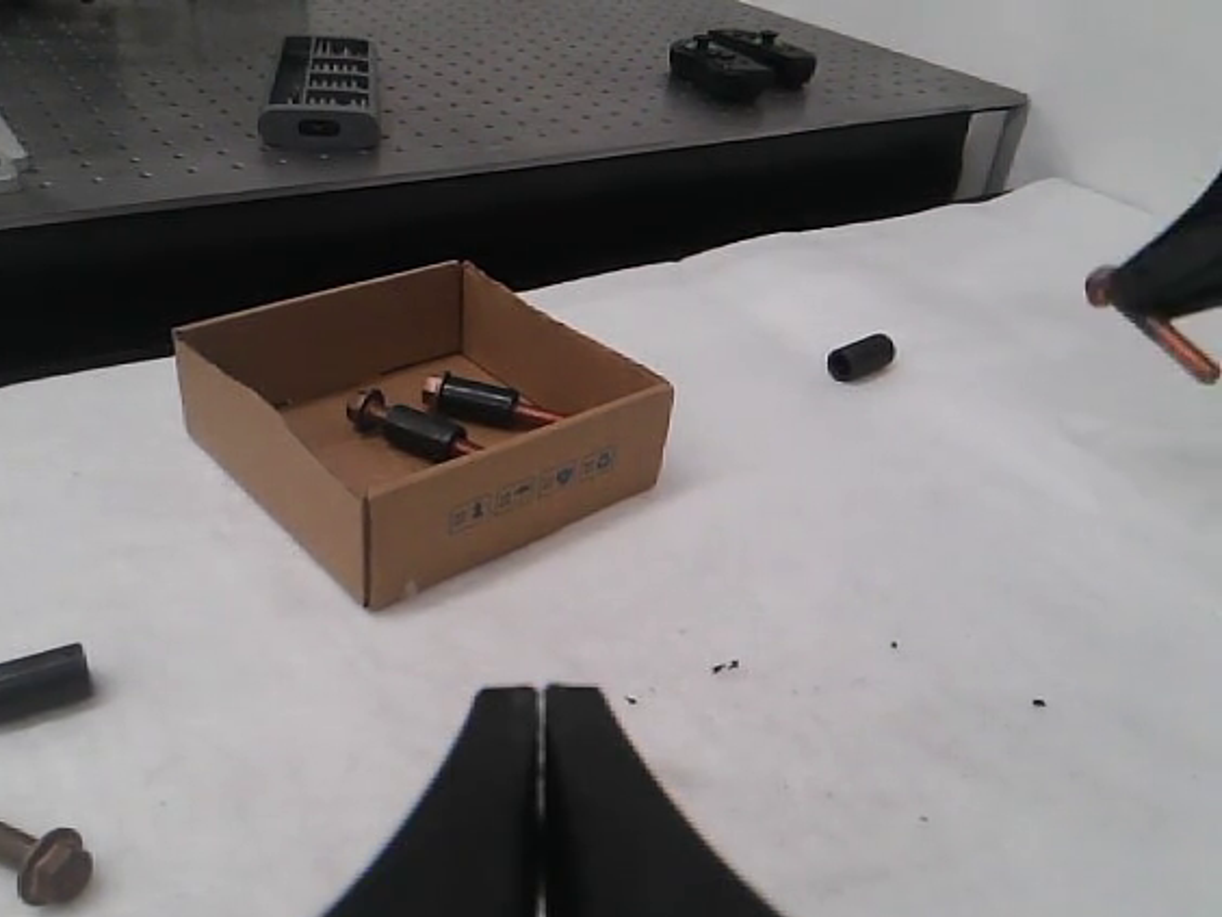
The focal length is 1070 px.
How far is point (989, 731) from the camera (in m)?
0.353
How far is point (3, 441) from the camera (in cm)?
44.7
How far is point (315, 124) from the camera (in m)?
0.612
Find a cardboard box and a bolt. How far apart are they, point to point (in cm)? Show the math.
Cardboard box: at (391, 521), depth ≈ 37.3 cm
Bolt: at (55, 866), depth ≈ 27.0 cm
Gap in the image plane ≈ 10.7 cm
Depth gap = 37.3 − 27.0 = 10.3 cm
Straight-line distance = √(gap in the image plane² + depth gap²) = √(10.7² + 10.3²) = 14.9 cm
